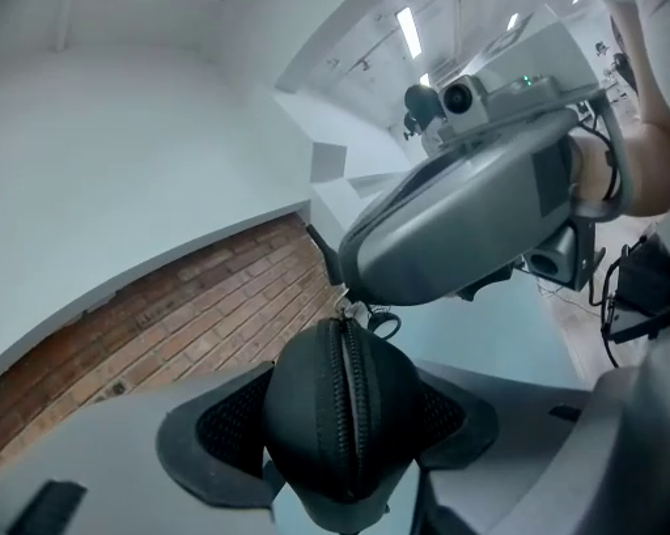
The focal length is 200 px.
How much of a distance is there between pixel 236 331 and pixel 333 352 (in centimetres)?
69.5

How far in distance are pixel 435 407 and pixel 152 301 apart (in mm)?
758

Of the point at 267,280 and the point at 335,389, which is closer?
the point at 335,389

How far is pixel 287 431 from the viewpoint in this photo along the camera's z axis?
0.219ft

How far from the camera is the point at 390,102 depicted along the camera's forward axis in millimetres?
2923

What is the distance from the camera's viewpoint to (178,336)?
0.51 meters

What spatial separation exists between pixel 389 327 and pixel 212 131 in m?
1.26

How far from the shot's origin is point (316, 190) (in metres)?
1.04

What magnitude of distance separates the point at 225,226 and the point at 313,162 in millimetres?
610

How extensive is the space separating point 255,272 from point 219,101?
1105 mm

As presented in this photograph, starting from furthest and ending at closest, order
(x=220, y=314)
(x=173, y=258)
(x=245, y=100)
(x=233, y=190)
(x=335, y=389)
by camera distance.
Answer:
1. (x=245, y=100)
2. (x=233, y=190)
3. (x=220, y=314)
4. (x=173, y=258)
5. (x=335, y=389)

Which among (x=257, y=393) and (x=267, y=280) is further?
(x=267, y=280)

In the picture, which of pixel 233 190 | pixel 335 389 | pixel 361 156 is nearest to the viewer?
pixel 335 389

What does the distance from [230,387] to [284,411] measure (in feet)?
0.08

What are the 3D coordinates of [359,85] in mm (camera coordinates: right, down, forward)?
(341, -2576, 2184)

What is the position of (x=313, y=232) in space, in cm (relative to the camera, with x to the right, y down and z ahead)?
(-9.4, -15.3, 84.2)

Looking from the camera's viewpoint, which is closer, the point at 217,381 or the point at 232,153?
the point at 217,381

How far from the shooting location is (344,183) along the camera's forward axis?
1322 mm

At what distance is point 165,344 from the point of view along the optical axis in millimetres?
477

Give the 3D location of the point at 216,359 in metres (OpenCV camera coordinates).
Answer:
(-0.392, 0.305, 0.567)

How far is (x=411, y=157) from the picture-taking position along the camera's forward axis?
3679mm

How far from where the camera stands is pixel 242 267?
77.6cm

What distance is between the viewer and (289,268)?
0.94 metres
